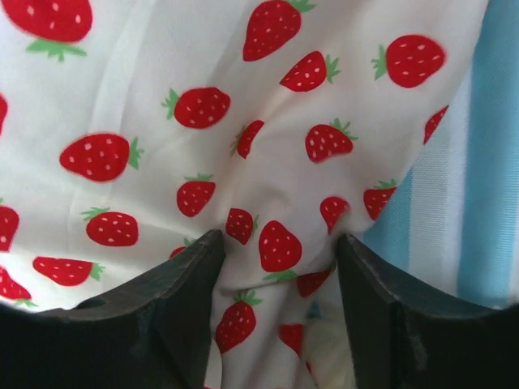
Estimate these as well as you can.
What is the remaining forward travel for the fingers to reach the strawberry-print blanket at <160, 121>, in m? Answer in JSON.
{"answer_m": 0.018}

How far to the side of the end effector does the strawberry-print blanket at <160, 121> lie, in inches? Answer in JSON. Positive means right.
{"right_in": -1.6}

